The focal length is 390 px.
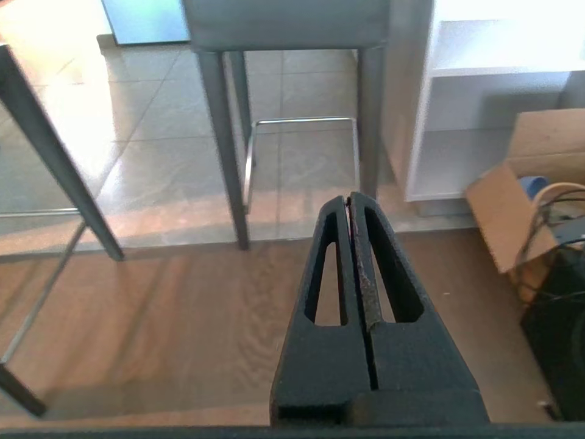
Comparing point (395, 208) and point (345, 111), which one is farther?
point (345, 111)

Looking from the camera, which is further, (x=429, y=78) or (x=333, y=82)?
(x=333, y=82)

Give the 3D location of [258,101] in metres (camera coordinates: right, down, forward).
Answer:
(-0.144, -0.520, 1.752)

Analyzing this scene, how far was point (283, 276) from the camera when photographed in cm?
100.3

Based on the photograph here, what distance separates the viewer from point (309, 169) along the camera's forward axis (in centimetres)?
133.8

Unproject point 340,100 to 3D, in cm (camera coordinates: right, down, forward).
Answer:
(21.7, -52.4, 172.2)

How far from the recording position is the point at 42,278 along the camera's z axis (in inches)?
42.02

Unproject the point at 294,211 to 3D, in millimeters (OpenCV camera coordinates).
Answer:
(10, -24, 1182)

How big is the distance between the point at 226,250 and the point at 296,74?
1.188 meters

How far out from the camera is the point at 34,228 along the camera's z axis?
1.214 metres

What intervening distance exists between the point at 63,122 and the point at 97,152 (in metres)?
0.339

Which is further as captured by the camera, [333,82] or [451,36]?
[333,82]

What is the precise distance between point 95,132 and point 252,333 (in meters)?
1.186

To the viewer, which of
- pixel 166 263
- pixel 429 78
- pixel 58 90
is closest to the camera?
pixel 429 78

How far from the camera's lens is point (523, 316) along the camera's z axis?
82.2 cm

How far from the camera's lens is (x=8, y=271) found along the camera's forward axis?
3.593ft

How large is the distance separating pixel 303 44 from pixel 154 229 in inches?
27.75

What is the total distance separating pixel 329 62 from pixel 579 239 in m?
1.622

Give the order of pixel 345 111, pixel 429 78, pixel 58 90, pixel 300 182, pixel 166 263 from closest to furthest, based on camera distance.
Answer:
pixel 429 78 < pixel 166 263 < pixel 300 182 < pixel 345 111 < pixel 58 90

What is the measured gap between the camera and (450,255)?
1.006 metres

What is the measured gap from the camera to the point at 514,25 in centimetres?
96.3

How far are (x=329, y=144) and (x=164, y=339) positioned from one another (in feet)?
2.899

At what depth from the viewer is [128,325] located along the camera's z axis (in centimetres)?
93.4
